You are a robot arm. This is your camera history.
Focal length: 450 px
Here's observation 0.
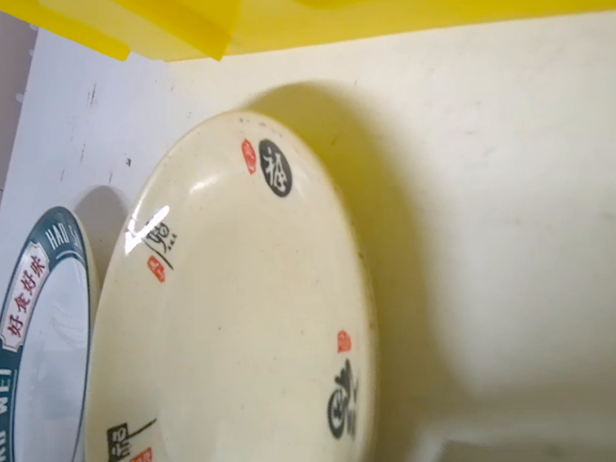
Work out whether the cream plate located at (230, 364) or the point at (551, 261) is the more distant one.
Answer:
The cream plate located at (230, 364).
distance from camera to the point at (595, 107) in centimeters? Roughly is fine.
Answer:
Roughly 8 centimetres.
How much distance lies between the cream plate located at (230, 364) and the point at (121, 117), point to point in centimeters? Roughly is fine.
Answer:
Roughly 18 centimetres.
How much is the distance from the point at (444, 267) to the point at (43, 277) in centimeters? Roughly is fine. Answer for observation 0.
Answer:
Roughly 29 centimetres.
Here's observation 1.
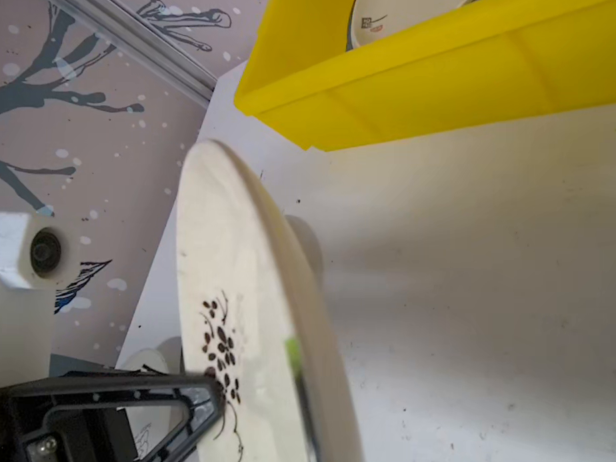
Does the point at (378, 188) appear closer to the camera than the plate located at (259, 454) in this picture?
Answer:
No.
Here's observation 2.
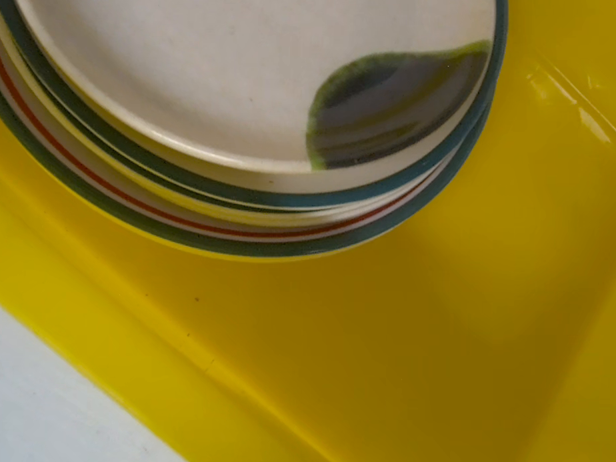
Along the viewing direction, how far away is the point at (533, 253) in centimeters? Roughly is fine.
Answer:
Roughly 20 centimetres.
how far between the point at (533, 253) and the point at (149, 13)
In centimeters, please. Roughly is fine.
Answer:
Roughly 18 centimetres.
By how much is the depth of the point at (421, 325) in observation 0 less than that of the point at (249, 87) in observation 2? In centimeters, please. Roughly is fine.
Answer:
5 centimetres.
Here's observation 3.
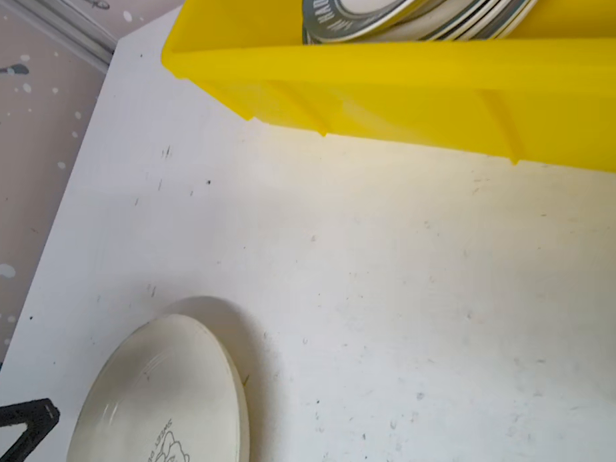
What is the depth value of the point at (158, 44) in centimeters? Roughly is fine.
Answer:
Roughly 63 centimetres.
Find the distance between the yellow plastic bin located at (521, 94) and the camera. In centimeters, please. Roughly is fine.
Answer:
Roughly 18 centimetres.
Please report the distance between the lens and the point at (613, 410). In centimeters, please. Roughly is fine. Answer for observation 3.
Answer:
Roughly 18 centimetres.
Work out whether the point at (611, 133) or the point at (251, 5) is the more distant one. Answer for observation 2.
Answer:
The point at (611, 133).
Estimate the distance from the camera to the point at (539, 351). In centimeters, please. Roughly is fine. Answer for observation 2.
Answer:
Roughly 19 centimetres.
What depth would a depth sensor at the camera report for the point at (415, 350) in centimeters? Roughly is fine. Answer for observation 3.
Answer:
Roughly 25 centimetres.
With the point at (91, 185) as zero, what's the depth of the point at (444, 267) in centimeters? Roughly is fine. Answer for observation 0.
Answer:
Roughly -20 centimetres.
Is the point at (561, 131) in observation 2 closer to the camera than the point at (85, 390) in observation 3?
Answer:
Yes.
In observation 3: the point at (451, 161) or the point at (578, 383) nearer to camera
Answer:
The point at (578, 383).
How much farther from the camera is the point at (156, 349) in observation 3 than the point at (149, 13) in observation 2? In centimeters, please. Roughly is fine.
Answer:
25 centimetres.
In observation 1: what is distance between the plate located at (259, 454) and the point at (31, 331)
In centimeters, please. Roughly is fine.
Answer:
Roughly 13 centimetres.
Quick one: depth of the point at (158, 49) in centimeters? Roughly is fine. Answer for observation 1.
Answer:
Roughly 77 centimetres.
